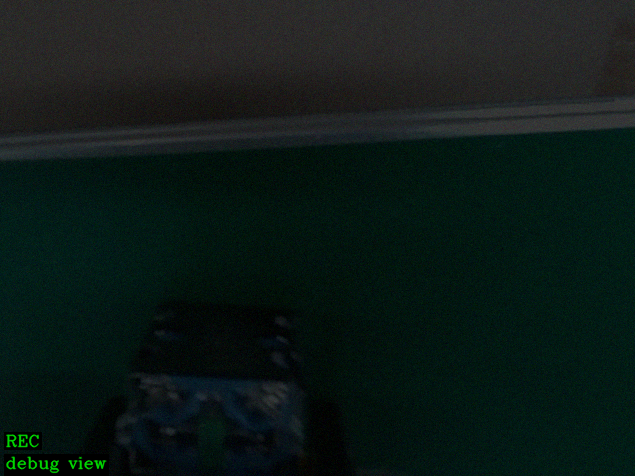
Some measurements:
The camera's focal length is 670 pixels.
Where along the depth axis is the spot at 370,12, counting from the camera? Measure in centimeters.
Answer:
The camera sees the spot at 370,12 at a depth of 20 cm.
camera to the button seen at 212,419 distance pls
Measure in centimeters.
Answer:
From where the picture was taken, the button seen at 212,419 is about 13 cm away.
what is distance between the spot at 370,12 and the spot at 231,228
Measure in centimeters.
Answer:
A straight line from the spot at 370,12 to the spot at 231,228 would be 9 cm long.
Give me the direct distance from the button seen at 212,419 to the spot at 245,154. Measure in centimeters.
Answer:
distance from the button seen at 212,419 to the spot at 245,154 is roughly 5 cm
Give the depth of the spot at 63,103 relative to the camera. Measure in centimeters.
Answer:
The estimated depth of the spot at 63,103 from the camera is 21 cm.
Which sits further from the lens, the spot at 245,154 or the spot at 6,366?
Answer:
Out of the spot at 6,366 and the spot at 245,154, the one further from the camera is the spot at 6,366.
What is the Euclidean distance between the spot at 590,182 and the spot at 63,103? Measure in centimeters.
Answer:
The estimated distance from the spot at 63,103 to the spot at 590,182 is 16 cm.
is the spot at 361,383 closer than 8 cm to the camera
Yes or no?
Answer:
no
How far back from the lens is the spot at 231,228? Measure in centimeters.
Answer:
The spot at 231,228 sits 15 cm from the camera.
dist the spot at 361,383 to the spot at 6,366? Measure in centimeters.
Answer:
The segment joining the spot at 361,383 and the spot at 6,366 has a length of 9 cm.
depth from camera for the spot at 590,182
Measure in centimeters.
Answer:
Looking through the camera, the spot at 590,182 is about 14 cm away.
